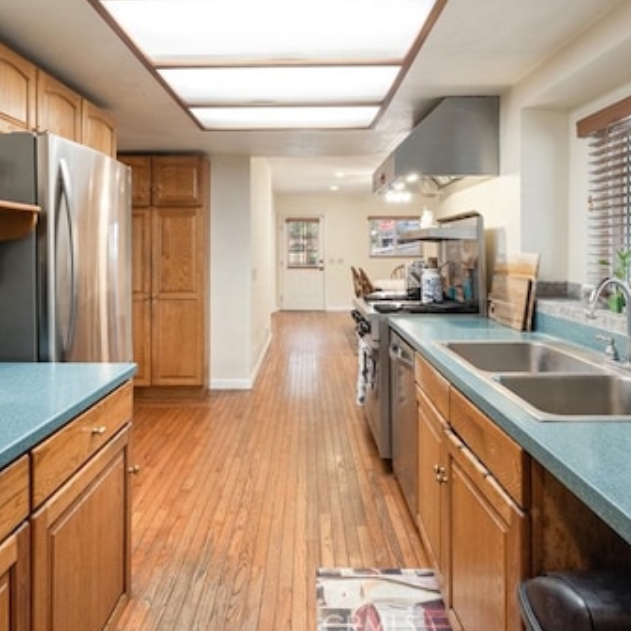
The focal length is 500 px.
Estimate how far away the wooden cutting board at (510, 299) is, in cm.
268.8
